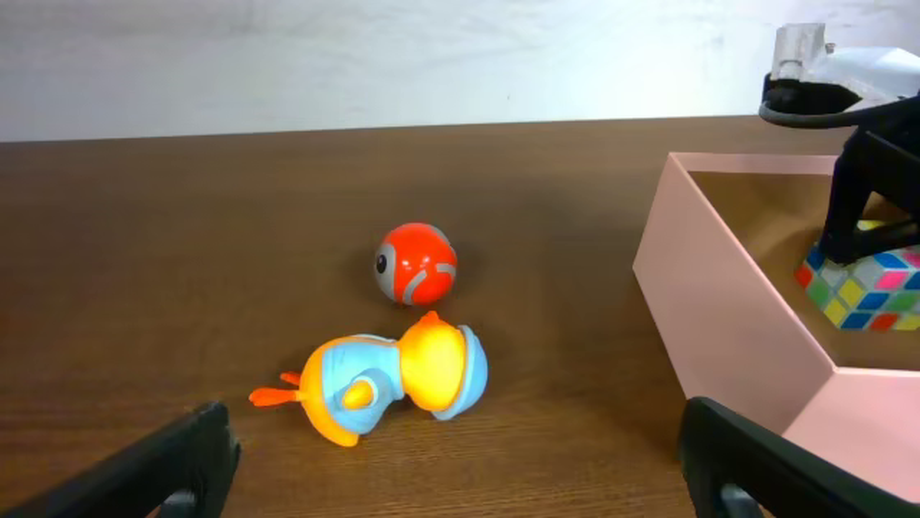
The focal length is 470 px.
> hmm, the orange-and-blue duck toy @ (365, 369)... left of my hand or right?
left
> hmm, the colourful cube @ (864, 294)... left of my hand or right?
right
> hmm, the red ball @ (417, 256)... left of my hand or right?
left
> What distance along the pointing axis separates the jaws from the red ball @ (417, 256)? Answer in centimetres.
20.9
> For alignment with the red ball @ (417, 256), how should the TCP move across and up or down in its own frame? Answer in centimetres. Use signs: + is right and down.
(-3.0, 6.3)
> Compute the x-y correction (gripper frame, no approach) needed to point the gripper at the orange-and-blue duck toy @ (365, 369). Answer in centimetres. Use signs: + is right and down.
(-4.9, 8.2)
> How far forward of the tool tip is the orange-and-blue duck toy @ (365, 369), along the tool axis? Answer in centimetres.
11.8
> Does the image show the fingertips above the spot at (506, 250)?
no
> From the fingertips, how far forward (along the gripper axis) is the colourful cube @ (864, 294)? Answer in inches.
7.5
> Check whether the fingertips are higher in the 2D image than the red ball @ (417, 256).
no
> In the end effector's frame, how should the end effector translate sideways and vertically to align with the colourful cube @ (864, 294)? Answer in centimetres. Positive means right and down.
(26.3, 8.1)
